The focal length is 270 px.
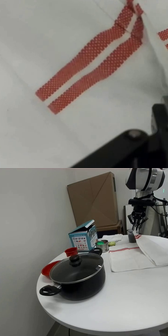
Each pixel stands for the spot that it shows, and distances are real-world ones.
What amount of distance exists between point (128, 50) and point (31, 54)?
0.092 metres

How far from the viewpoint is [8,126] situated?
274 millimetres

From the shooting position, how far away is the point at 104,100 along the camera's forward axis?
27.8 cm

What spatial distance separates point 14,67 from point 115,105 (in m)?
0.103

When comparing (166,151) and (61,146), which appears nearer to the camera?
(166,151)

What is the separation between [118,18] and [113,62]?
0.139 ft

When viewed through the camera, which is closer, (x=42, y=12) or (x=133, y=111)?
(x=42, y=12)

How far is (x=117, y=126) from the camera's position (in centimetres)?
28.4

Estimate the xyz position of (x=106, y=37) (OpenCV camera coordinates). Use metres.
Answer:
(0.022, -0.045, 0.265)

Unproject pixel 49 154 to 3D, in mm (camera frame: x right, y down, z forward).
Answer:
(-34, 70, 282)

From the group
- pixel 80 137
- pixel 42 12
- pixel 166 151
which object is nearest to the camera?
pixel 166 151

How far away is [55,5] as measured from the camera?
0.850 feet

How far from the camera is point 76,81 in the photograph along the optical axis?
273mm

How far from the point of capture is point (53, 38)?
0.264 meters

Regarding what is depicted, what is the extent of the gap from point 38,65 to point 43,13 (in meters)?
0.048

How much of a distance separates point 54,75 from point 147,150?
0.168 metres

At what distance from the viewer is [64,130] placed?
28.0cm

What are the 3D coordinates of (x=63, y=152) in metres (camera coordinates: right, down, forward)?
(-0.020, 0.069, 0.283)

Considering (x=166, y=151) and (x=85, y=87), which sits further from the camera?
(x=85, y=87)

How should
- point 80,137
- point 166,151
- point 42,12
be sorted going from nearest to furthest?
point 166,151 < point 42,12 < point 80,137

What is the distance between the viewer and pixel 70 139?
28.2 centimetres

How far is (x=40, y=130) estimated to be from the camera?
278mm
